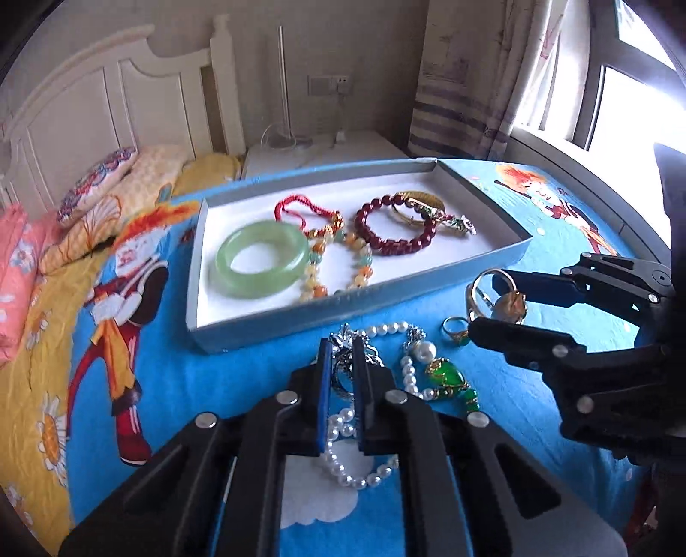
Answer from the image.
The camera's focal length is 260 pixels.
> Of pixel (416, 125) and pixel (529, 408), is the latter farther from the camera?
no
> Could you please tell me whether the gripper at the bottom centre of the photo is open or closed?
Nearly closed
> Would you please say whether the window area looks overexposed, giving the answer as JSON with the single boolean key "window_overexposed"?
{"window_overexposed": true}
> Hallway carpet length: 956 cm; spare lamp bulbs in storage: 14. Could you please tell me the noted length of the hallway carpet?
The hallway carpet is noted as 956 cm long.
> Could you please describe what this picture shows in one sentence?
Black gripper jaws reach over a bed with a blue cartoon-print cover, where a shallow box holds bracelets and a green bangle, with more jewellery lying in front of it and a ring held by a second gripper on the right.
